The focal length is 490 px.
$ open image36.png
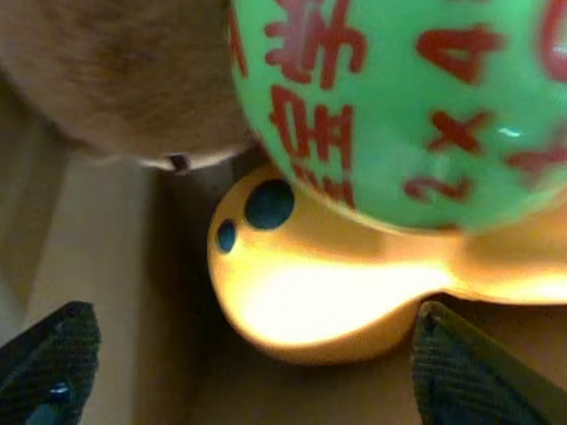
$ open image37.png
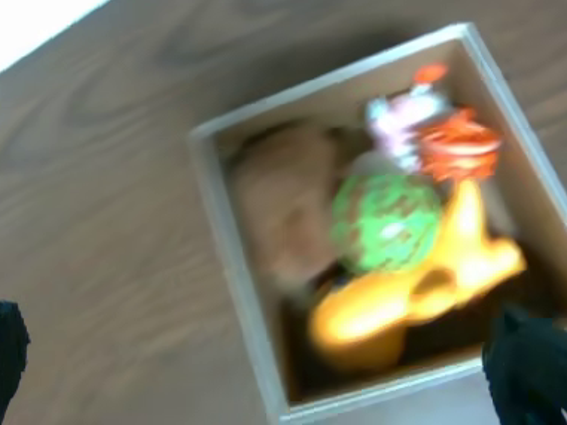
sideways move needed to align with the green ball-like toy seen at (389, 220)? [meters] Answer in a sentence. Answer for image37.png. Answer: Centering the tool tip on the green ball-like toy seen at (389, 220) calls for a sideways translation of 0.082 metres to the right.
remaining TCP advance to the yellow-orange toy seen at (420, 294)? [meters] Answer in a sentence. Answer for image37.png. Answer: Only counting the approach direction, the yellow-orange toy seen at (420, 294) is forward of the fingertip plane by 0.156 metres.
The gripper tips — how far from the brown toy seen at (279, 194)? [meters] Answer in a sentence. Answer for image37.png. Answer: The separation between the fingertips and the brown toy seen at (279, 194) measures 0.220 metres.
